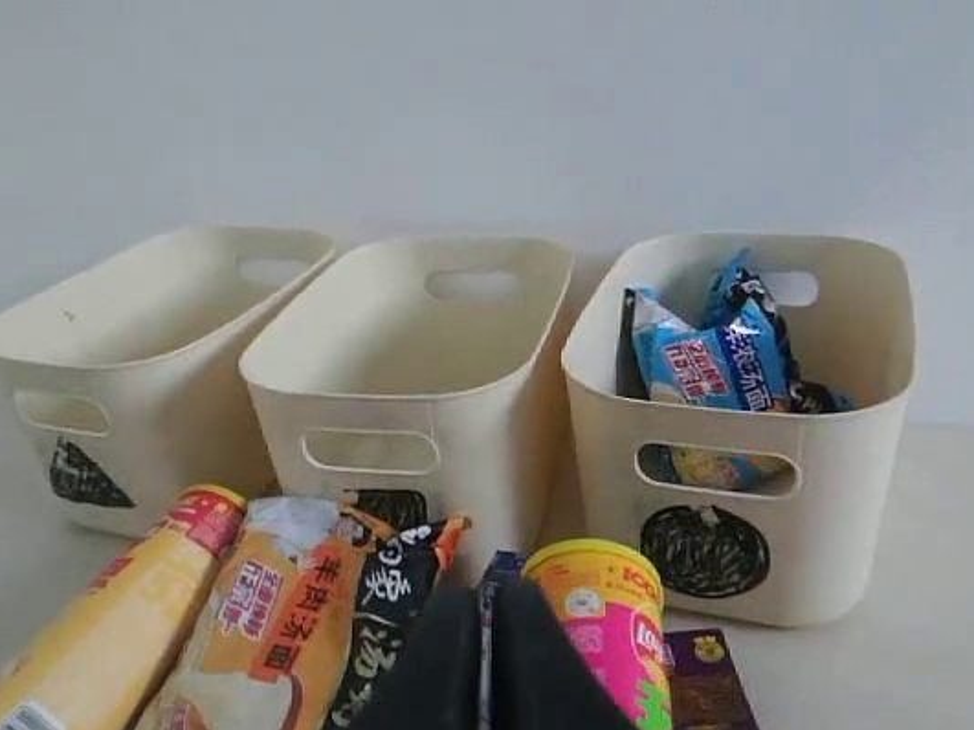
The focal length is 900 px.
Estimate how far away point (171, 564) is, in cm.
50.7
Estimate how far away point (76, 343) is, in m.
0.695
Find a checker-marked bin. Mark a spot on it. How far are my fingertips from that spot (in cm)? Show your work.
Where the fingertips would meet: pixel (488, 640), depth ≈ 12.0 cm
Checker-marked bin: pixel (776, 554), depth ≈ 47.1 cm
Ahead = object depth - fingertip depth = 47.1 - 12.0 = 35.1 cm
Right of the fingertips ≈ 14.8 cm
Down from the fingertips ≈ 4.8 cm
Distance = √(ahead² + right² + down²) = √(35.1² + 14.8² + 4.8²) = 38.4 cm
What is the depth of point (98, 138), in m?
0.769
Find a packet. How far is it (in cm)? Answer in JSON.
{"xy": [237, 714], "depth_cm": 44.1}
